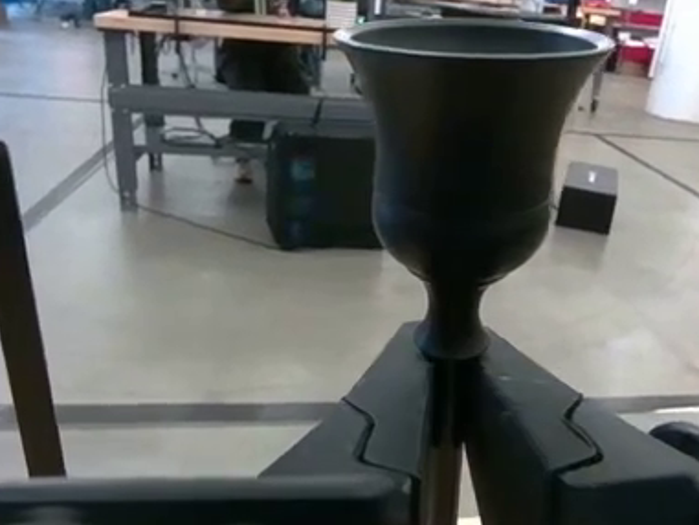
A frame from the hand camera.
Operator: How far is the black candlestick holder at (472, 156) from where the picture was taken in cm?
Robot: 8 cm
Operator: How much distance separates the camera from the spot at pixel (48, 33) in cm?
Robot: 580 cm
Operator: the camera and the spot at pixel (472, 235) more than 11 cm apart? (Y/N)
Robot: N
